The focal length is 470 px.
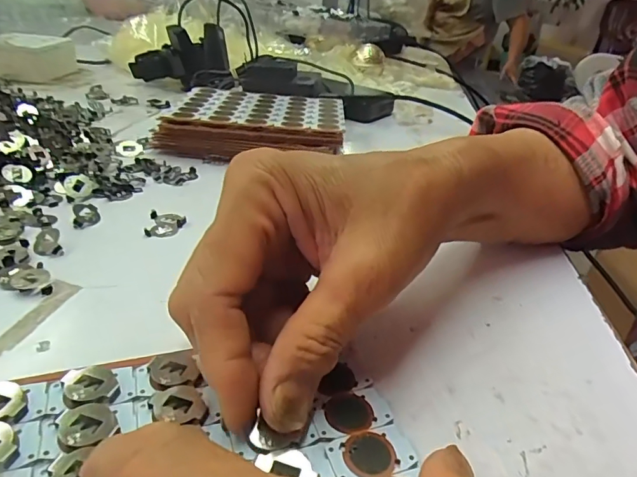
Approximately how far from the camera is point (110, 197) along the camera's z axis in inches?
12.48

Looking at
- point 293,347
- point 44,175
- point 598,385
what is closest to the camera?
point 293,347

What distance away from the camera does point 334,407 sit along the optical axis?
17.8 centimetres

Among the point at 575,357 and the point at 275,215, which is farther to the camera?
the point at 575,357

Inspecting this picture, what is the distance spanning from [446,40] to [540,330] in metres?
2.467

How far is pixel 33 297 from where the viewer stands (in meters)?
0.221

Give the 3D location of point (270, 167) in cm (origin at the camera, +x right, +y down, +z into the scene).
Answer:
(-1.7, -2.5, 16.3)

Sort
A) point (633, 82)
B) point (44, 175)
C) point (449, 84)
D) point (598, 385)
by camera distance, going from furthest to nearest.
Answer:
point (449, 84) → point (44, 175) → point (633, 82) → point (598, 385)

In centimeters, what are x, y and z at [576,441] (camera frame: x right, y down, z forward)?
(9.8, 7.7, 17.7)

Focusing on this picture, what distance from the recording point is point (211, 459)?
101mm

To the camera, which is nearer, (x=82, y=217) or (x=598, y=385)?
(x=598, y=385)

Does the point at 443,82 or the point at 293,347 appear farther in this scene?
the point at 443,82

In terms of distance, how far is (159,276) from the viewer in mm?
247

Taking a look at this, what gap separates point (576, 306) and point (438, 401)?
0.118m

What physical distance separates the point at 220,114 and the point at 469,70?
210.5cm

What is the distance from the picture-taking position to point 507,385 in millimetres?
197

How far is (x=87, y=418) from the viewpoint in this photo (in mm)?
161

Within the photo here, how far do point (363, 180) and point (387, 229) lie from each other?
0.021 m

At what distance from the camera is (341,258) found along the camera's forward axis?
0.536ft

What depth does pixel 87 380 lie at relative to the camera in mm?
175

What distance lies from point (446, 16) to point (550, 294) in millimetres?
2369

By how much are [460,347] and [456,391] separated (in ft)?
0.089

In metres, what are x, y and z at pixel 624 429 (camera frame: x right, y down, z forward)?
(0.119, 0.074, 0.182)
